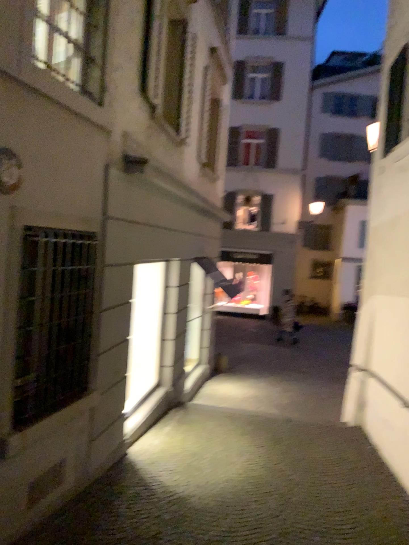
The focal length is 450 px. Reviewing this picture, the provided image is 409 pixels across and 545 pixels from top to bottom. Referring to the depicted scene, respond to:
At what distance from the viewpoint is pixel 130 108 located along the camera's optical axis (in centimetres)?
455

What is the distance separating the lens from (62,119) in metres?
3.38

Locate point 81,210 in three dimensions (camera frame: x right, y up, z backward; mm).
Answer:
(-1018, 463, -3764)

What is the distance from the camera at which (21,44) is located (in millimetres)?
2846

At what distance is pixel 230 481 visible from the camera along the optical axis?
4.55 meters

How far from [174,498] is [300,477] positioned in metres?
1.43

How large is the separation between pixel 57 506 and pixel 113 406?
1171 millimetres

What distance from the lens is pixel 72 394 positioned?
383 cm

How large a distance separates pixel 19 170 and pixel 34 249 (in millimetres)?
535

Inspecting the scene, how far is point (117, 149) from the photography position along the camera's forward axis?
4324 millimetres

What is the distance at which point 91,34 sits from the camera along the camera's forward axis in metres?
3.88

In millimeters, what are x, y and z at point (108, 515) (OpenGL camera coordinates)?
(-772, -2020, -3686)

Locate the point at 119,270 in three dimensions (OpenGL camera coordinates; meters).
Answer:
(-0.87, -0.04, -4.67)

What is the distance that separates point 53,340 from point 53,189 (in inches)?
48.8

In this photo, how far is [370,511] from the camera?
13.7 ft

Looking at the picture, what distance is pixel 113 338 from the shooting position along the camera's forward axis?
15.3 ft
